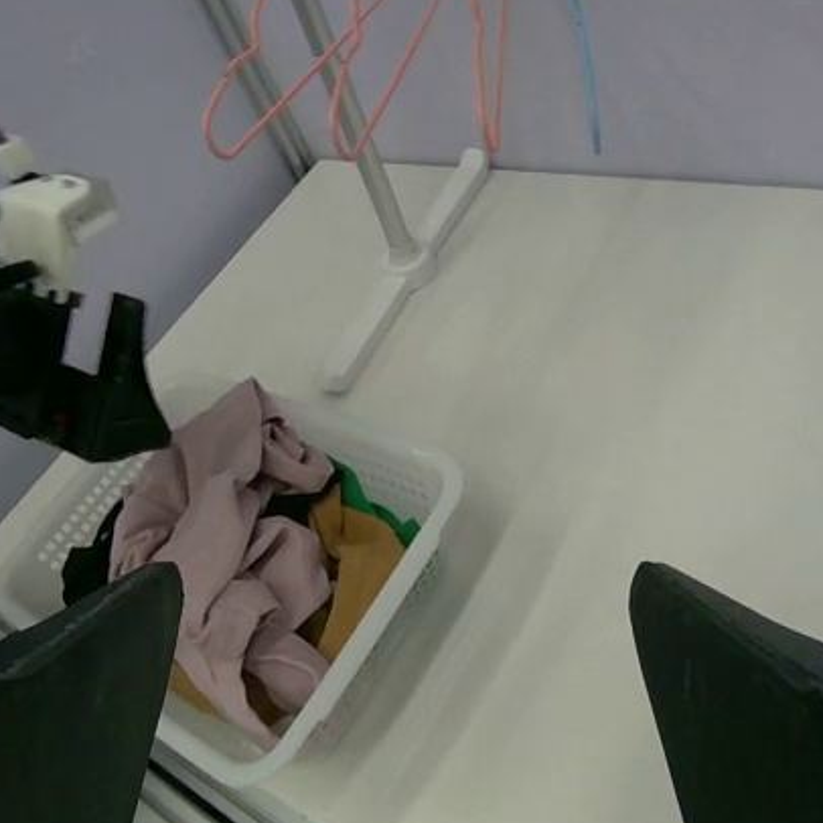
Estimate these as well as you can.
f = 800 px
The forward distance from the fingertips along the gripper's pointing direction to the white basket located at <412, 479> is 297 mm.
